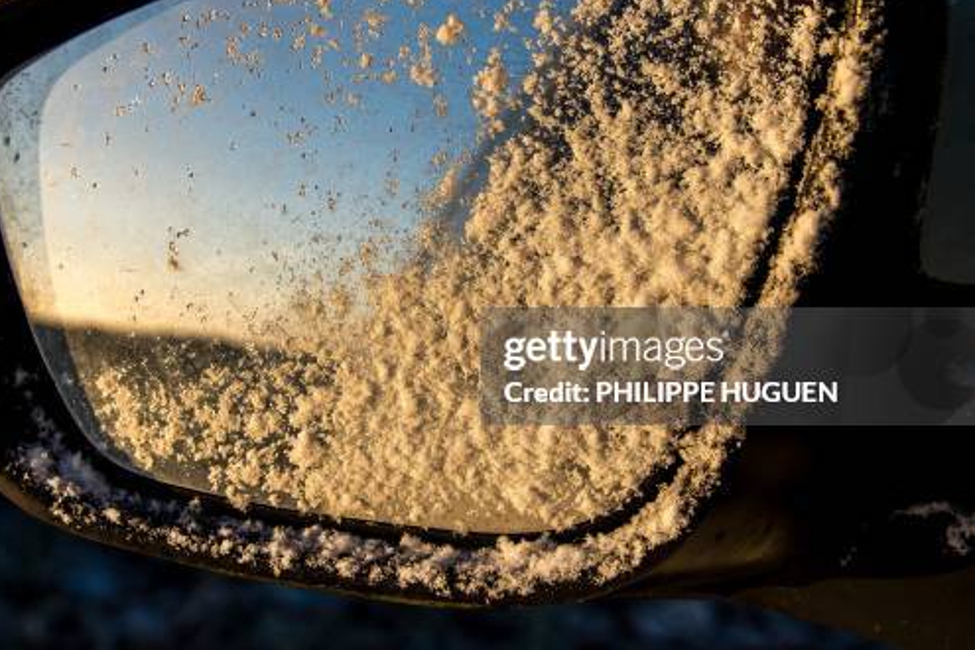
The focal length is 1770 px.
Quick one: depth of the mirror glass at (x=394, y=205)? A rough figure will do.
35 cm
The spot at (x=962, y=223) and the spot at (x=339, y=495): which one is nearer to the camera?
The spot at (x=962, y=223)
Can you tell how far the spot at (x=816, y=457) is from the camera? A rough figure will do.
33 cm
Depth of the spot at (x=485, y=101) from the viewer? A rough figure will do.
34 cm
